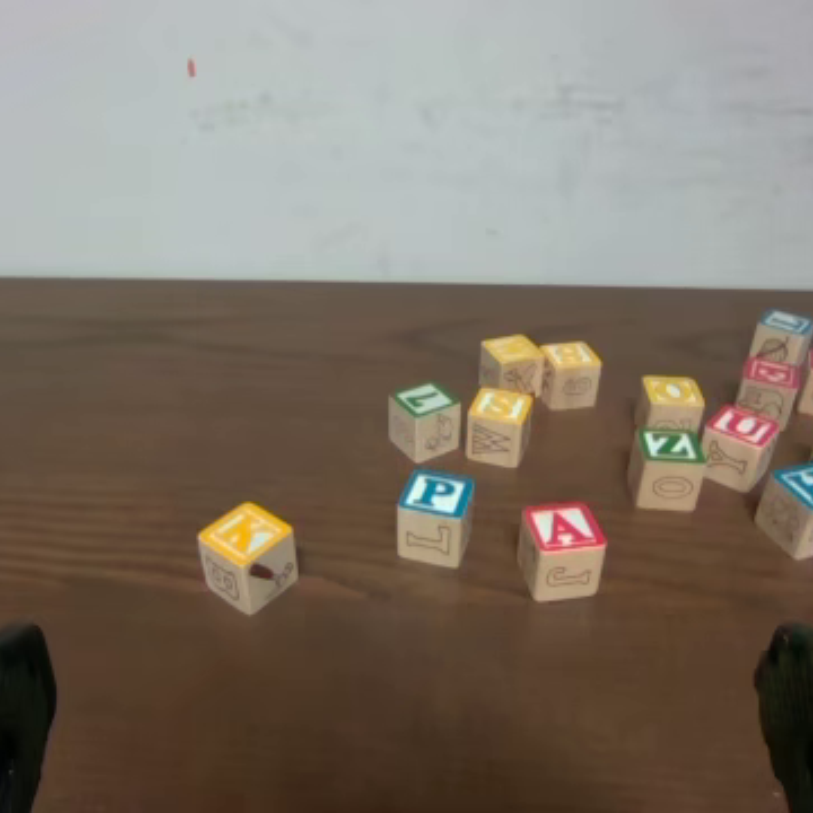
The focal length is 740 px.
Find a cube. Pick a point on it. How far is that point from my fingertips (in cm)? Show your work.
Where the fingertips would meet: pixel (394, 667), depth ≈ 9.5 cm
Cube: pixel (432, 509), depth ≈ 32.7 cm
Ahead = object depth - fingertip depth = 32.7 - 9.5 = 23.2 cm
Right of the fingertips ≈ 1.5 cm
Down from the fingertips ≈ 1.2 cm
Total distance = √(ahead² + right² + down²) = √(23.2² + 1.5² + 1.2²) = 23.3 cm
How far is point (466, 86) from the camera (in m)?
0.541
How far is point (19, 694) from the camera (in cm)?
8.8
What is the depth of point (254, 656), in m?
0.296
